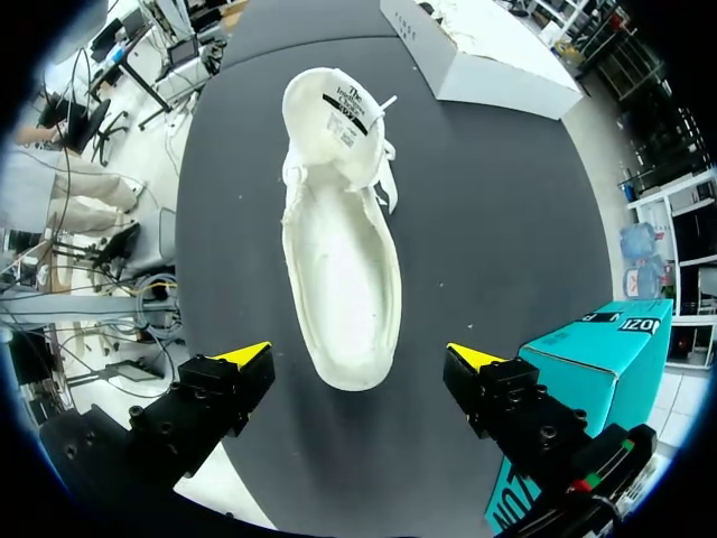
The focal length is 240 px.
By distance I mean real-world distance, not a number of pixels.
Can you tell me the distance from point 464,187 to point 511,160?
0.346ft

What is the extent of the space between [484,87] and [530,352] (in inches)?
14.32

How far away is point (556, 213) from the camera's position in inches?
10.27

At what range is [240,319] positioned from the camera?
24.1 cm

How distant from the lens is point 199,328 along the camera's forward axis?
238 mm

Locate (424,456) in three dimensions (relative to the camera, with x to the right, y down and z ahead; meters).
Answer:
(0.082, 0.250, 0.225)

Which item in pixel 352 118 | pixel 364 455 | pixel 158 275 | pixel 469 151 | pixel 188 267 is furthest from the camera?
pixel 158 275

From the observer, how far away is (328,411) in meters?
0.231

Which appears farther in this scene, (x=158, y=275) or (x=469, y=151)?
(x=158, y=275)

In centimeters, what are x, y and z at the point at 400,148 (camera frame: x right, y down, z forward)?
(4.9, -14.2, 26.4)

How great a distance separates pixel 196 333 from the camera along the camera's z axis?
0.238 metres

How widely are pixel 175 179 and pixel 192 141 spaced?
1.217 meters

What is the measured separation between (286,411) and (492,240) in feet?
1.047

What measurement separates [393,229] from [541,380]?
0.821 ft

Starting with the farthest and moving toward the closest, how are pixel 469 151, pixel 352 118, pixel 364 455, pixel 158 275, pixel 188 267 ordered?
pixel 158 275
pixel 469 151
pixel 188 267
pixel 364 455
pixel 352 118

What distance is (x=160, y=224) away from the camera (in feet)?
2.272

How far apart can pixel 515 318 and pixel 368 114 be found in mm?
276

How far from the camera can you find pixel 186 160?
262 mm

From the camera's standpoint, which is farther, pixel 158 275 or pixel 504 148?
pixel 158 275

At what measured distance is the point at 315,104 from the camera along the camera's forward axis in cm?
11.2

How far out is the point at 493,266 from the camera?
251mm

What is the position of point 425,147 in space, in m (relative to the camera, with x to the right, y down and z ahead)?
(0.081, -0.147, 0.265)

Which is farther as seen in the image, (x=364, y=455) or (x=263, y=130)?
(x=263, y=130)
